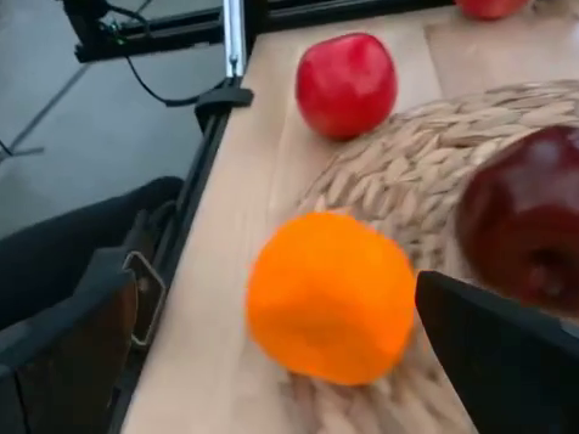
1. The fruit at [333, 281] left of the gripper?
No.
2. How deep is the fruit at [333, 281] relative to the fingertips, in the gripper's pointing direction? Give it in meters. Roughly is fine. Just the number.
0.03
